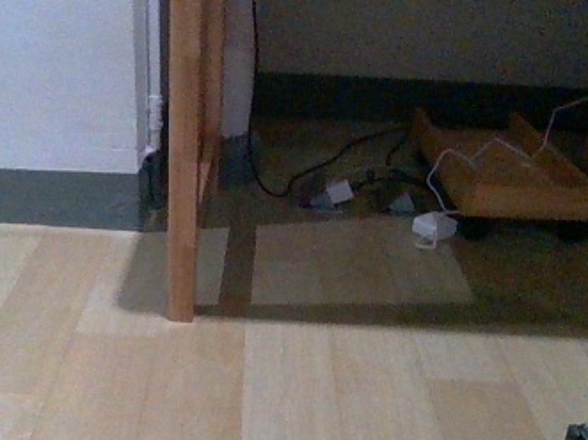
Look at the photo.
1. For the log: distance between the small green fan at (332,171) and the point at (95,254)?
I can't find the small green fan in this picture.
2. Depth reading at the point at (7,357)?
Measured from the camera, the point at (7,357) is 35.4 inches away.
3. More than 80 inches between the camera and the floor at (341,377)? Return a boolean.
false
